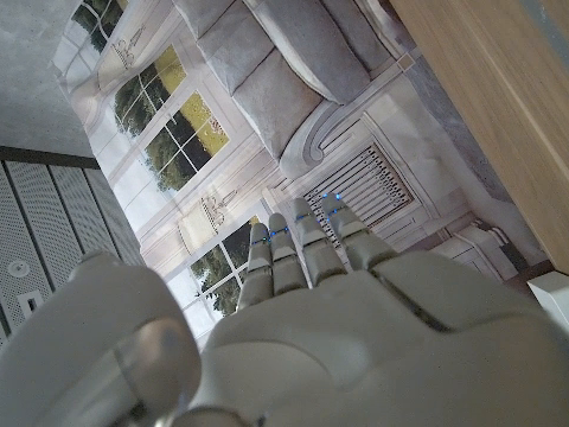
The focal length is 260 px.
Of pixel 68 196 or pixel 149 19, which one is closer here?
pixel 149 19

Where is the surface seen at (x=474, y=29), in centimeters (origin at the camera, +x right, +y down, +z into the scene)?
(25.0, -22.6, 39.9)

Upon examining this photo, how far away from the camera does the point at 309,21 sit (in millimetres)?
614

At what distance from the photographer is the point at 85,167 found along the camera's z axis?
1.683 meters

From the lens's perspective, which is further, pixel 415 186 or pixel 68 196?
pixel 68 196

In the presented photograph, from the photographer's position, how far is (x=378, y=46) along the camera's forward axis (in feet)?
1.957

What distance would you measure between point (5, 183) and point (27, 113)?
337mm

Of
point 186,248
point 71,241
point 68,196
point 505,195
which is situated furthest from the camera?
point 68,196

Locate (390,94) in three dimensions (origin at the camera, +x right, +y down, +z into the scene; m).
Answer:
(0.215, -0.227, 0.593)

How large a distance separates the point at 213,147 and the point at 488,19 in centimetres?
55.5

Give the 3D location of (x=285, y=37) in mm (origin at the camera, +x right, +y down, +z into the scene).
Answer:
(-4, -370, 622)

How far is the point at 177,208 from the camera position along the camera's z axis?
0.753 m

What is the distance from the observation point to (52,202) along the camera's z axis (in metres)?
1.320

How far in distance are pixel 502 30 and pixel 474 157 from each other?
9.96 inches

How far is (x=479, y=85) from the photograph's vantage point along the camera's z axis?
462 mm

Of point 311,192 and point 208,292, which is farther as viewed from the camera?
point 208,292

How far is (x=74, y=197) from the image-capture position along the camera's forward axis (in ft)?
4.828

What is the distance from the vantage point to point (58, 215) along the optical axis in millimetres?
1314

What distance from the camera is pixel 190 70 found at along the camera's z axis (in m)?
0.679

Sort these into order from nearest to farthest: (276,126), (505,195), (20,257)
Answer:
(505,195), (276,126), (20,257)

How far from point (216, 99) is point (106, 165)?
43.7cm

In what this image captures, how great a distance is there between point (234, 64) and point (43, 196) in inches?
54.13

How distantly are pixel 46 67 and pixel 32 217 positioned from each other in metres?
0.672
